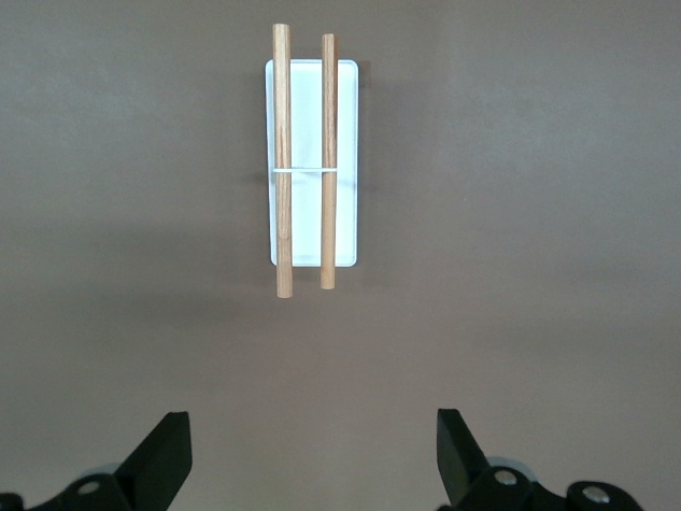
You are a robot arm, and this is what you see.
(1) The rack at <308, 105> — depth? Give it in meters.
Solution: 0.48 meters
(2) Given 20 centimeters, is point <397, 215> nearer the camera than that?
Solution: no
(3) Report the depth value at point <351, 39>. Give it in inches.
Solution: 19 inches
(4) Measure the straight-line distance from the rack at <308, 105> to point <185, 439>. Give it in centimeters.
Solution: 41 centimeters
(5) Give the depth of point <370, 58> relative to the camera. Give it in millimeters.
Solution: 478 millimeters
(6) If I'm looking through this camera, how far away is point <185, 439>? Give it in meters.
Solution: 0.15 meters
